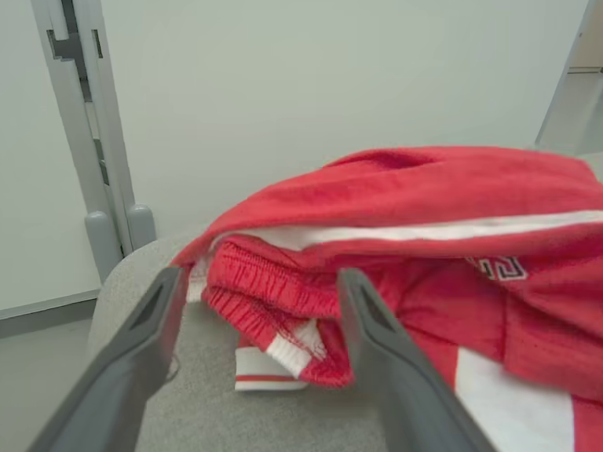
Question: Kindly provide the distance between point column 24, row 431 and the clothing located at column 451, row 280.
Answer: 24.6 inches.

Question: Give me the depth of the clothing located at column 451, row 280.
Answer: 6.9 inches.

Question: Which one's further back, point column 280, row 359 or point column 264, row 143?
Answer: Point column 264, row 143.

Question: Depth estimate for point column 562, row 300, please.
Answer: 6.0 inches.

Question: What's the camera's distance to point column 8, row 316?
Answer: 23.5 inches.

